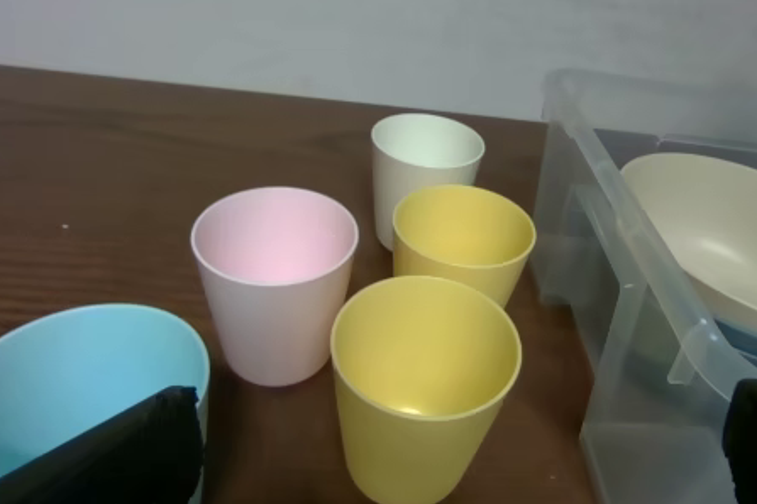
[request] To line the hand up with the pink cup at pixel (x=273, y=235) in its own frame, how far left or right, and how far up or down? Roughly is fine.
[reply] To center the pink cup at pixel (x=273, y=235) on the tool axis, the gripper moves 0.10 m left and 0.07 m down.
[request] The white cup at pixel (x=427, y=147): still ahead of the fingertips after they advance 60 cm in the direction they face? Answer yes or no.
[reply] No.
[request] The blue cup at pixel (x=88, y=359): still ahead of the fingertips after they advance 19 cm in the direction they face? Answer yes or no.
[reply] No.
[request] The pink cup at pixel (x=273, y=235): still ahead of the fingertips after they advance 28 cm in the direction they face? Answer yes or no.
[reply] No.
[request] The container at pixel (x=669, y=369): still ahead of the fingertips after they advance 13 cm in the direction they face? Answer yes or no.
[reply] No.
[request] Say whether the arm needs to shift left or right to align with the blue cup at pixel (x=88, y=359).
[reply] The blue cup at pixel (x=88, y=359)? left.
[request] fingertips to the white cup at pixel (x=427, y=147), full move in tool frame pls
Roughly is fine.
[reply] The hand-frame displacement from the fingertips to the white cup at pixel (x=427, y=147) is 0.02 m left, 0.05 m down and 0.30 m forward.
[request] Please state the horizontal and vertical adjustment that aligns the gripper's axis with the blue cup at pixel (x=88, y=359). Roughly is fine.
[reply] The alignment correction needed for the blue cup at pixel (x=88, y=359) in the tool frame is 0.14 m left and 0.07 m down.
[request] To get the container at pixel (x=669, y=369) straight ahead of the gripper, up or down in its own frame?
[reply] In the gripper frame, the vertical direction toward the container at pixel (x=669, y=369) is down.
